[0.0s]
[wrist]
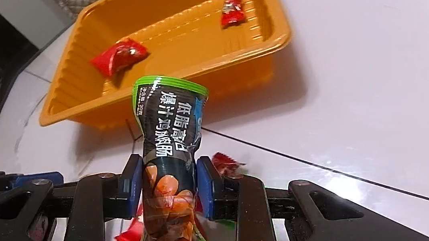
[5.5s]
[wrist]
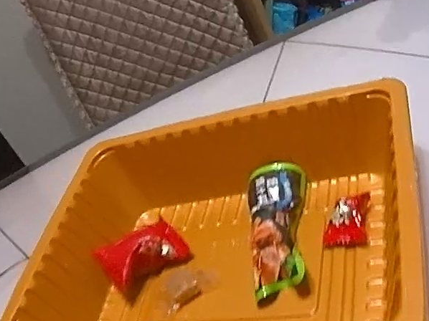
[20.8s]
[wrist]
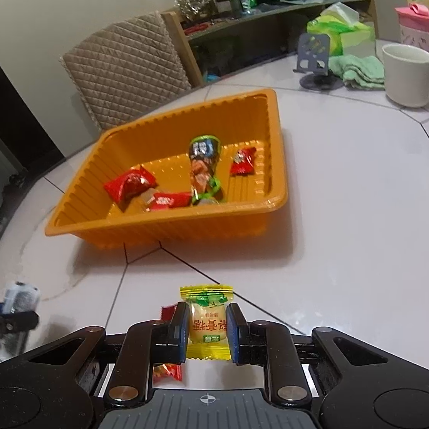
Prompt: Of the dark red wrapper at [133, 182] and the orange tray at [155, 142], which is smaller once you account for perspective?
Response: the dark red wrapper

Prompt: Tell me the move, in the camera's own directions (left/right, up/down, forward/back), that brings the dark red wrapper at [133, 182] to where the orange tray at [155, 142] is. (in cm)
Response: 2.0 cm to the right, 7.1 cm up, 3.9 cm forward

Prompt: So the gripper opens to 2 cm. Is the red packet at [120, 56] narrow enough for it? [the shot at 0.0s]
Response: nope

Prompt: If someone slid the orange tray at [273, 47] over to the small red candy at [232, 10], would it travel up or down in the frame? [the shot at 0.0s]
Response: up

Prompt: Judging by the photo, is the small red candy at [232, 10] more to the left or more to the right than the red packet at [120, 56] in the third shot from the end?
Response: right

